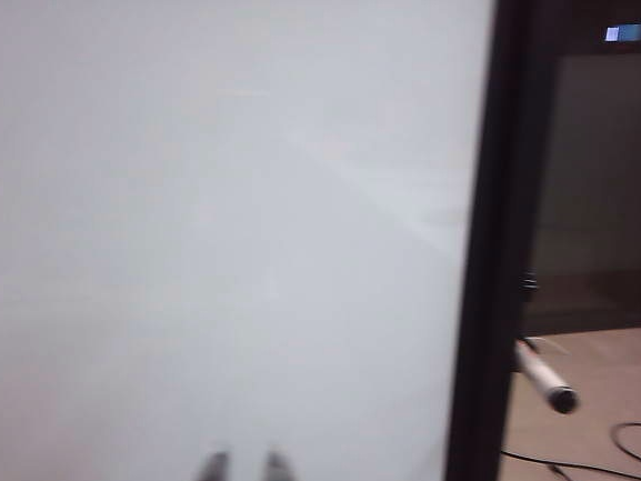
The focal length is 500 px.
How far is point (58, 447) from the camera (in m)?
0.342
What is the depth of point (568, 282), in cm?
242.2
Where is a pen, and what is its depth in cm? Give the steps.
Pixel: (543, 379)
Edge pixels: (516, 347), (574, 412)
Span in pixels = sqrt((574 - 516)^2 + (412 - 347)^2) = 87 px
Physical span: about 6.0 cm
Depth = focal length * physical span / span in pixels = 500 * 6.0 / 87 = 34.5 cm
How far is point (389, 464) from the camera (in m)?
0.370
